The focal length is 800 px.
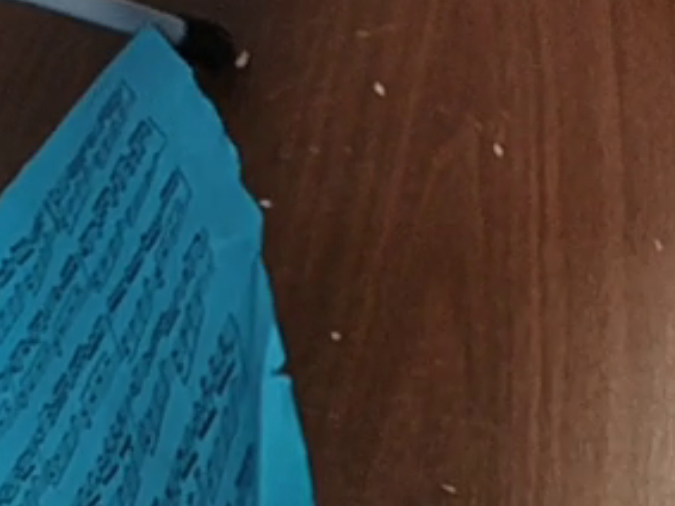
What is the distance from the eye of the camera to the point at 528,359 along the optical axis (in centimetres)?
24.4

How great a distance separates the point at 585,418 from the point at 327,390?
8.2 cm

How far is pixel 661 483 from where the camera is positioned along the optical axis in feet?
0.708

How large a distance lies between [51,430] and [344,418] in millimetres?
104

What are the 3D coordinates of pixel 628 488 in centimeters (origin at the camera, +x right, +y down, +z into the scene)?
(8.6, 6.6, 21.8)

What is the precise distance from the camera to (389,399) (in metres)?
0.248

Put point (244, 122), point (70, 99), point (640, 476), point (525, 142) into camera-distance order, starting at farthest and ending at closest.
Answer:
point (70, 99), point (244, 122), point (525, 142), point (640, 476)

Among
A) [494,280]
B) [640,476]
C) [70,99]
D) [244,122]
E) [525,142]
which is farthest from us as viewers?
[70,99]

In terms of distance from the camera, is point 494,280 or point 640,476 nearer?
point 640,476

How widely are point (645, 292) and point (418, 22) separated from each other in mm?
146

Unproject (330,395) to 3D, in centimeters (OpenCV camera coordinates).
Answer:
(-0.2, 4.5, 25.3)

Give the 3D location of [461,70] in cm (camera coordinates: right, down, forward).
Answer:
(4.8, -7.1, 30.5)

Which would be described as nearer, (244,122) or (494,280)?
(494,280)

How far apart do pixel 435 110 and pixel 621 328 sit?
108 millimetres

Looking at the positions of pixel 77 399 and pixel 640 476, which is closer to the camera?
pixel 640 476

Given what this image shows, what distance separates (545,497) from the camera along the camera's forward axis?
8.76 inches

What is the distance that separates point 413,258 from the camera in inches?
10.64

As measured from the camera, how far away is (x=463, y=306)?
25.8cm

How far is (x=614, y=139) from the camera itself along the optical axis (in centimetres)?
27.5

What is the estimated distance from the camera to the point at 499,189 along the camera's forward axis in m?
0.275

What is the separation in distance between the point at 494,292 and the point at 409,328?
1.20 inches

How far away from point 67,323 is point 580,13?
0.765 feet

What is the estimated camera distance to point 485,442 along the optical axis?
0.234m
